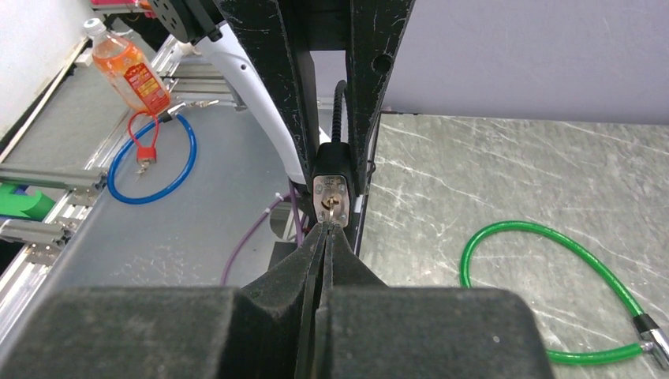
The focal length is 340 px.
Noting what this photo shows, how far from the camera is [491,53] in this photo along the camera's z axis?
58.2 centimetres

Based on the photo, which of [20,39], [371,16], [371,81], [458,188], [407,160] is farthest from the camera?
[20,39]

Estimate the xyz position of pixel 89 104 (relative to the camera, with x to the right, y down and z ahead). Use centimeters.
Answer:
(-161.5, -53.6, 217.9)

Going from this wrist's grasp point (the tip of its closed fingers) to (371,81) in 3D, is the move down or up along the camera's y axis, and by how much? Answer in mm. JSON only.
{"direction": "up", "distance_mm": 61}

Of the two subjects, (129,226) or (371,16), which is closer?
(371,16)

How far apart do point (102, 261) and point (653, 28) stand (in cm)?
94.4

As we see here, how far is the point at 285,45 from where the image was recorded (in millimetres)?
124

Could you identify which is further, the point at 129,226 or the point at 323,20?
the point at 129,226

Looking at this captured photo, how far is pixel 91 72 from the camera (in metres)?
2.386

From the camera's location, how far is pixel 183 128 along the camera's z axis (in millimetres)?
727

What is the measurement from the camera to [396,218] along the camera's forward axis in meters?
0.556

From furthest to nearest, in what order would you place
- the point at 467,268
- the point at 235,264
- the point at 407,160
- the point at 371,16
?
the point at 407,160, the point at 235,264, the point at 467,268, the point at 371,16

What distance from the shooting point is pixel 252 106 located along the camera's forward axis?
39.2 cm

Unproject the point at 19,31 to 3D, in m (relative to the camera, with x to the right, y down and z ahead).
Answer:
(-2.044, -0.991, 2.162)

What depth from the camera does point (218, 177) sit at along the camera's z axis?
641 millimetres

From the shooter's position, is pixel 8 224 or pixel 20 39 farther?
pixel 20 39

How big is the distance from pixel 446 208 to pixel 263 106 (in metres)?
0.334

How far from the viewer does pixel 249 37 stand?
0.397ft

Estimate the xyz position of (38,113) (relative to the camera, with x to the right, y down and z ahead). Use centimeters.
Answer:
(-194.1, -47.9, 217.3)

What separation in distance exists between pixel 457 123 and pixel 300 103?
573mm

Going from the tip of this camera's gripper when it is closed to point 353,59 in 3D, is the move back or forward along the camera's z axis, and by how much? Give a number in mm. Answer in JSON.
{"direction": "back", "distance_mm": 20}

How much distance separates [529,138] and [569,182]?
4.20 inches

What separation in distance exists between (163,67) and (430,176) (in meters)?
0.734

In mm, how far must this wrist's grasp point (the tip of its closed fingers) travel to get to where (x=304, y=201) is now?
335

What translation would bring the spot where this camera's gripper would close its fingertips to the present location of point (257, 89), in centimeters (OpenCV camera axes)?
(-8.4, -12.5, 22.2)

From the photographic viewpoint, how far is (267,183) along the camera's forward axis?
2.032 ft

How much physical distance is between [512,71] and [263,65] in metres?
0.598
